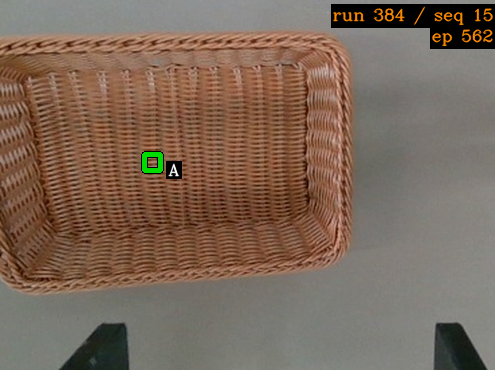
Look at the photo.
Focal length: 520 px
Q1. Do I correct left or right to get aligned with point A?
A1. left

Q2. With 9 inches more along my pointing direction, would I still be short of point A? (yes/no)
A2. Yes.

